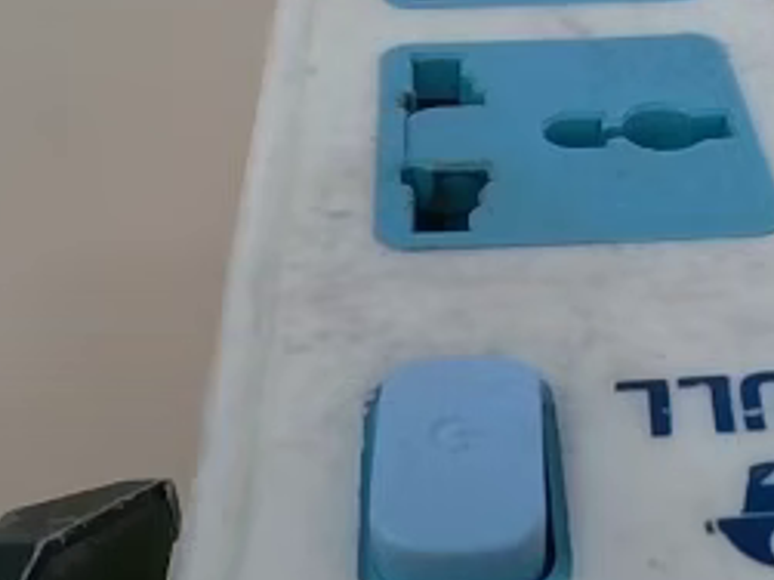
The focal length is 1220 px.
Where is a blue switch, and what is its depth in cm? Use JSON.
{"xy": [464, 485], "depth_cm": 7.1}
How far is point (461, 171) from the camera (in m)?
0.098
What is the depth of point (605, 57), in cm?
10.9
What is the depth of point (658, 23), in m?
0.114
